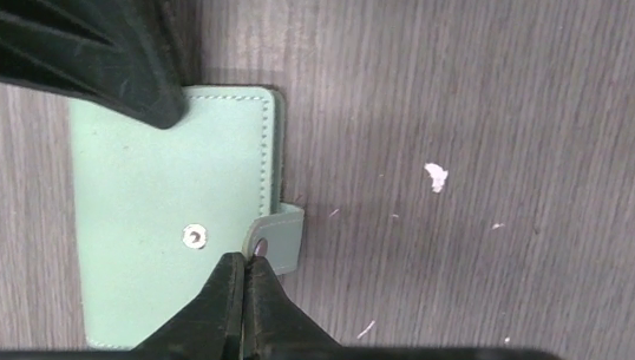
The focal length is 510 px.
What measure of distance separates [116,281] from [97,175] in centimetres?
4.1

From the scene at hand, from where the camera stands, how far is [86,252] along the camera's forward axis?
183 mm

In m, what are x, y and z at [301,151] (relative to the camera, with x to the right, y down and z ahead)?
(-0.006, -0.010, 0.182)

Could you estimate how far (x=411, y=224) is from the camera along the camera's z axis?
0.607 feet

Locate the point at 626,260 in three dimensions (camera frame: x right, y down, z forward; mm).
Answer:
(102, 27, 182)

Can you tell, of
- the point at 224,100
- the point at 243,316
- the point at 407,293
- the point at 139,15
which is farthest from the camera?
the point at 407,293

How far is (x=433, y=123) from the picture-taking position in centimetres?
17.6

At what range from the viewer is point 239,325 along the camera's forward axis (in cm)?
9.2

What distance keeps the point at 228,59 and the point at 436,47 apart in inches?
2.69

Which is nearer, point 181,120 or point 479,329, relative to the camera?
point 181,120

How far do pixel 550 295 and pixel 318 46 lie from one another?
11.8 cm

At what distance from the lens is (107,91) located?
0.494 feet

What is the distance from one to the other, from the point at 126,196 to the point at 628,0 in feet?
0.554

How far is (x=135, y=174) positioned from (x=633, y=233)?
0.551 ft

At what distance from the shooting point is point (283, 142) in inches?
7.15

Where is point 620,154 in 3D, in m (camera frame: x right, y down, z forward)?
(0.094, -0.008, 0.174)

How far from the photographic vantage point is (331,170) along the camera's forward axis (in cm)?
18.3

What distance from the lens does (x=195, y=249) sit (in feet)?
0.579

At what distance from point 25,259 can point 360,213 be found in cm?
14.3

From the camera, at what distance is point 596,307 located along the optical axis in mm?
186

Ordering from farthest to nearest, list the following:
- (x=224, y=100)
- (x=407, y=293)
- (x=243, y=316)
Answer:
(x=407, y=293) > (x=224, y=100) > (x=243, y=316)

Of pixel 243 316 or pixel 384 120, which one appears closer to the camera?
pixel 243 316
